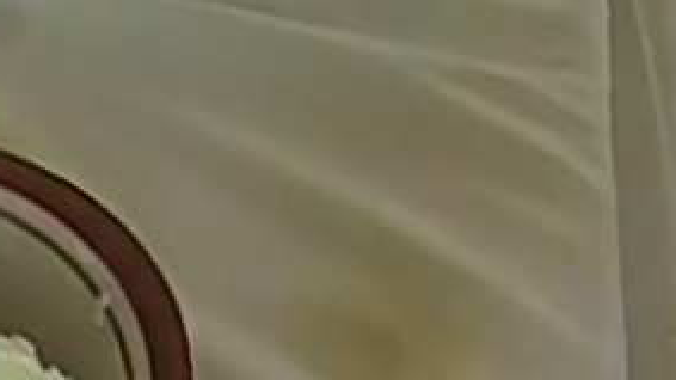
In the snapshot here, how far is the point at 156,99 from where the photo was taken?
478 millimetres

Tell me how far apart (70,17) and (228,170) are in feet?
0.281

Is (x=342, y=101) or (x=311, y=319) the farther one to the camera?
(x=342, y=101)

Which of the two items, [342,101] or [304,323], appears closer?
[304,323]

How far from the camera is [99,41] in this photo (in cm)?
49.6

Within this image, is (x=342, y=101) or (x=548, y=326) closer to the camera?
(x=548, y=326)

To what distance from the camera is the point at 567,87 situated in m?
0.491

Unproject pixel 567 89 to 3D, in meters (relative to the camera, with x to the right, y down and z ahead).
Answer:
(0.064, -0.028, 0.489)

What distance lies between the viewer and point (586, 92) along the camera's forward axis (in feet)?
1.627

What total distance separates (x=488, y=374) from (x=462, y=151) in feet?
0.256

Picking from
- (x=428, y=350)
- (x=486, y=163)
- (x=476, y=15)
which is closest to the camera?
(x=428, y=350)

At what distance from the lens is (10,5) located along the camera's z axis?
51.9cm

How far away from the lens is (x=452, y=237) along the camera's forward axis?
44.0 centimetres

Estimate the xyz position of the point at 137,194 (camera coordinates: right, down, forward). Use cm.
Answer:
(-5.3, 0.1, 45.3)

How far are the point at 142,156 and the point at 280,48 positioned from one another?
0.052m

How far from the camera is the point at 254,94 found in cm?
46.9

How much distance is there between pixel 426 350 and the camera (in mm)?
410

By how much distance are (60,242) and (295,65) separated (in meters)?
0.131

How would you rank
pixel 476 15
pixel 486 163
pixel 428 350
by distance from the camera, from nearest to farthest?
1. pixel 428 350
2. pixel 486 163
3. pixel 476 15

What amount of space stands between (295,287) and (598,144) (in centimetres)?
10.1

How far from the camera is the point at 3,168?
0.379 meters

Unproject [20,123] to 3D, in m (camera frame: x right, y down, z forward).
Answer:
(-0.087, -0.018, 0.472)

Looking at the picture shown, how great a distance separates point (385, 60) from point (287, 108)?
36 mm
